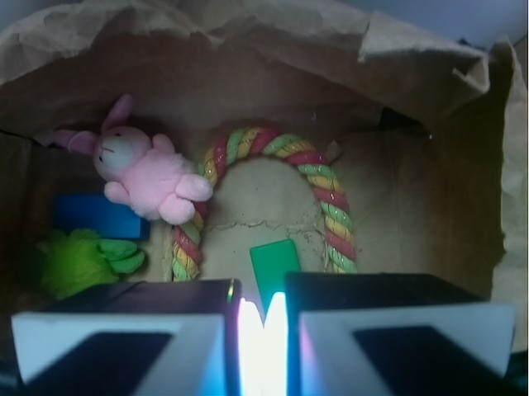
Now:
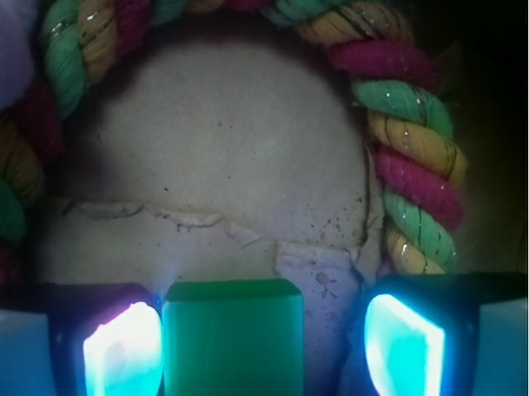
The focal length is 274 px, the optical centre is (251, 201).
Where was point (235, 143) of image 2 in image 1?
[262, 194]
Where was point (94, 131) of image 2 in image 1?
[213, 201]
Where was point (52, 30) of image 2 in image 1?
[202, 174]
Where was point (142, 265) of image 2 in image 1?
[240, 243]
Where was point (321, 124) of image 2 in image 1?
[292, 179]
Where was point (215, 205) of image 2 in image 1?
[260, 217]
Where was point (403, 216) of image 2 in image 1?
[323, 206]
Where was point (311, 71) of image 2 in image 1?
[284, 160]
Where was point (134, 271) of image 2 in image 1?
[238, 245]
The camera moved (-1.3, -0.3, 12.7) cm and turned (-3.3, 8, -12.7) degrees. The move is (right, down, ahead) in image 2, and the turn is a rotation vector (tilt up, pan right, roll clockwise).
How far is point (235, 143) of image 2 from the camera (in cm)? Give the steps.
In image 1: (262, 194)
Lens distortion: small
Corrected for the turn = (262, 194) rotated by (3.3, -8, 12.7) degrees = (227, 177)
Parallax in y = 177 - 143 = 34 px
Pixels from centre = 177 - 201 = -24 px
Depth = (focal length * move down - pixels from centre * move ahead) / parallax = (274 * (-0.3) - (-24) * 12.7) / 34 = (-82.2 - (-304.8)) / 34 = 222.6 / 34 = 6.5 cm
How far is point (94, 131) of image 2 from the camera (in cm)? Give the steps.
In image 1: (213, 201)
Lens distortion: small
Corrected for the turn = (213, 201) rotated by (3.3, -8, 12.7) degrees = (176, 172)
Parallax in x = 176 - 94 = 82 px
Pixels from centre = 176 - 251 = -75 px
Depth = (focal length * move right - pixels from centre * move ahead) / parallax = (274 * (-1.3) - (-75) * 12.7) / 82 = (-356.2 - (-952.5)) / 82 = 596.3 / 82 = 7.3 cm
